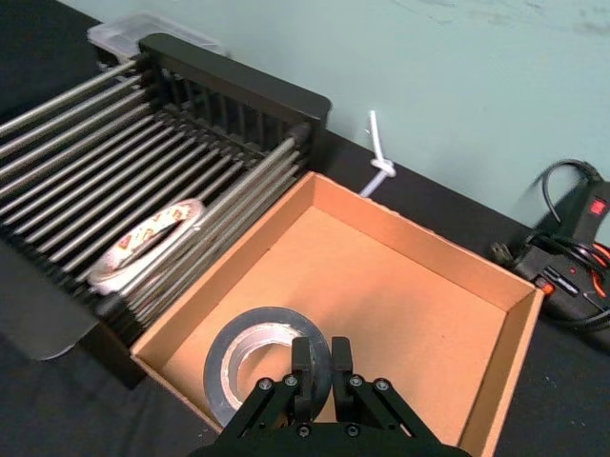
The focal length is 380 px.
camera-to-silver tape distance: 261 mm
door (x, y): Not in this picture
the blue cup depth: No blue cup visible
